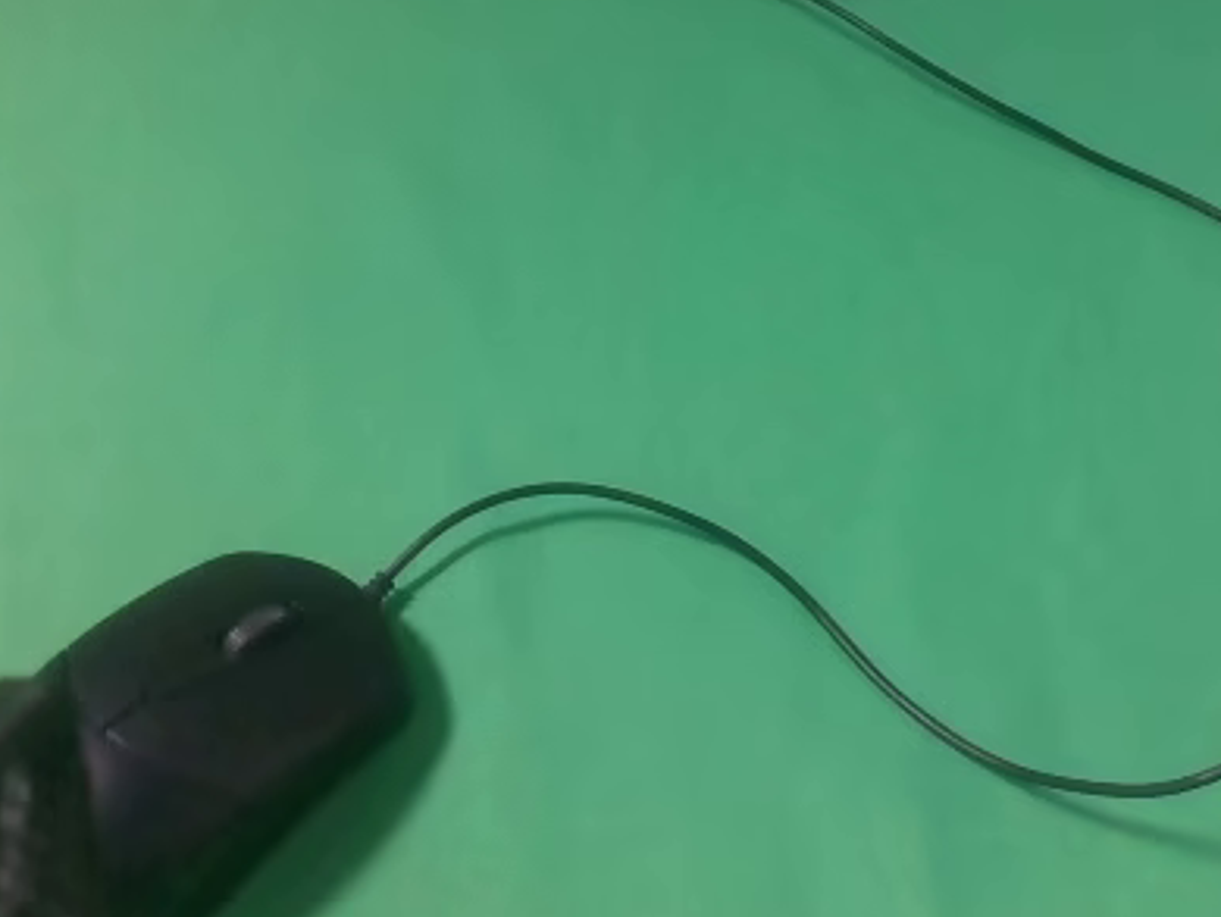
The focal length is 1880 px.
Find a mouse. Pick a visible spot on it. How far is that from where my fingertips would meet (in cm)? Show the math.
Where the fingertips would meet: at (820, 747), depth ≈ 12.0 cm
Mouse: at (236, 690), depth ≈ 38.4 cm
Ahead = object depth − fingertip depth = 38.4 − 12.0 = 26.4 cm
Right of the fingertips ≈ -10.8 cm
Down from the fingertips ≈ 5.6 cm
Straight-line distance = √(ahead² + right² + down²) = √(26.4² + (-10.8)² + 5.6²) = 29.1 cm
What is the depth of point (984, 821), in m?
0.38
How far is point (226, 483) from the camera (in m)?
0.46
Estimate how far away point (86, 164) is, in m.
0.54
